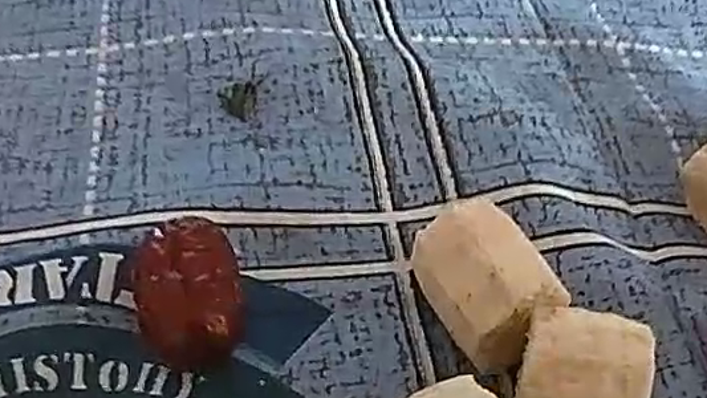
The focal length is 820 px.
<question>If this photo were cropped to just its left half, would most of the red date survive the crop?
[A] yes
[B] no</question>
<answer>[A] yes</answer>
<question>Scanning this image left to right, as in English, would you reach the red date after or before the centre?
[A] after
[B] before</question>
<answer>[B] before</answer>
